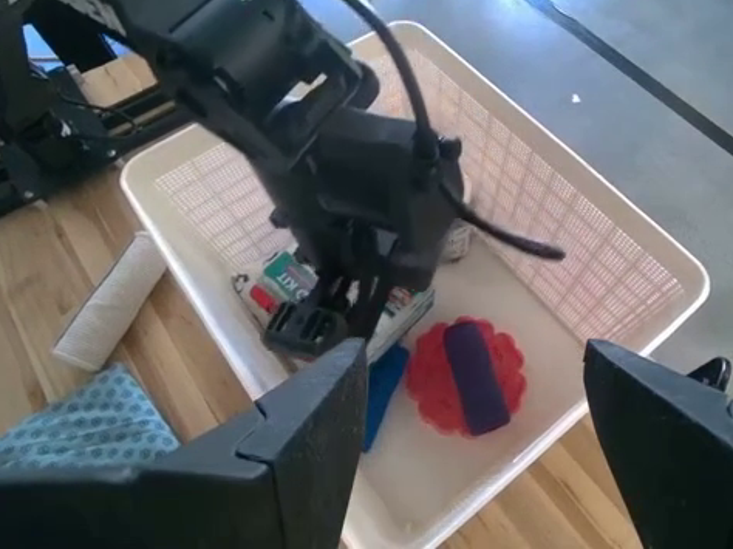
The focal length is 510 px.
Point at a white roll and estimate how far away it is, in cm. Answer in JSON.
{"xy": [98, 325], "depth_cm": 53.1}
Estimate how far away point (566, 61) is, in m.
2.034
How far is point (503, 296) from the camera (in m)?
0.577
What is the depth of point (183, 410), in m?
0.524
